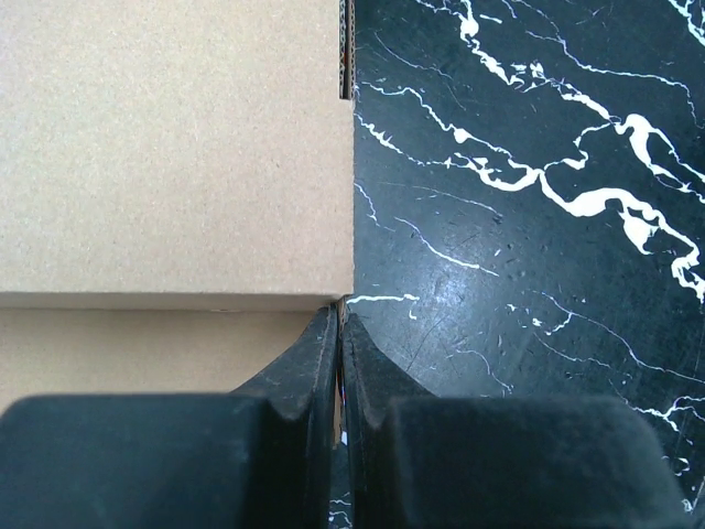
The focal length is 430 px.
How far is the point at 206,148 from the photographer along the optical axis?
0.13 metres

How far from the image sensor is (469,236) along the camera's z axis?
7.78 inches

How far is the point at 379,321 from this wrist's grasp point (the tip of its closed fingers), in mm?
44

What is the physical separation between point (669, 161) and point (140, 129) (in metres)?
0.24

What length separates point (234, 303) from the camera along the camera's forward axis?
147 millimetres

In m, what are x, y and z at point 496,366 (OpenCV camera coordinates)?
(0.068, 0.044, 0.192)

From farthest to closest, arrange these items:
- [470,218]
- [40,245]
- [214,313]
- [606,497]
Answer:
[470,218], [214,313], [40,245], [606,497]

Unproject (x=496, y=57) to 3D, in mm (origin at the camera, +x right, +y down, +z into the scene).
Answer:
(74, -103, 210)

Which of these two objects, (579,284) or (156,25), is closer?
(156,25)

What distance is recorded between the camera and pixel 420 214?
0.20 meters

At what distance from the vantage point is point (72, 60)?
0.415ft

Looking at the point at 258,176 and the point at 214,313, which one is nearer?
the point at 258,176

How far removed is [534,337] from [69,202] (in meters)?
0.19

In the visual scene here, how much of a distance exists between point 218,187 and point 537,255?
0.484 ft

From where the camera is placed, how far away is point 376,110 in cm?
20.0

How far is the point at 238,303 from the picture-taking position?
0.482ft

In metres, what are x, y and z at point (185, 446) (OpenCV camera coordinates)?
(-0.011, 0.013, 0.031)

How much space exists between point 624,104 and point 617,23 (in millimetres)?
43

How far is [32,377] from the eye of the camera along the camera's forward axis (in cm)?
16.8

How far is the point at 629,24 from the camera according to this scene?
0.22m

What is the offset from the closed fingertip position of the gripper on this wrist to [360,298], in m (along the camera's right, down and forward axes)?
(0.009, -0.005, 0.040)

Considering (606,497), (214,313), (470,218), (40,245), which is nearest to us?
(606,497)

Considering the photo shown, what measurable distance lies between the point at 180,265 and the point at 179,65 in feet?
0.20

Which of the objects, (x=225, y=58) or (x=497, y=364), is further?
(x=497, y=364)

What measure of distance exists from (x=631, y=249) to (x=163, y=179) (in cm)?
20.7

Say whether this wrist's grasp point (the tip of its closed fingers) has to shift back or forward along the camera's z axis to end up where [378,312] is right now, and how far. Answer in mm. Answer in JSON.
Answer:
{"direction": "forward", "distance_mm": 40}

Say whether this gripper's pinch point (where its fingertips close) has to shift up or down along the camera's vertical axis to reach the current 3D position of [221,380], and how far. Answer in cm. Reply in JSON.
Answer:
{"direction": "down", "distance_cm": 2.8}
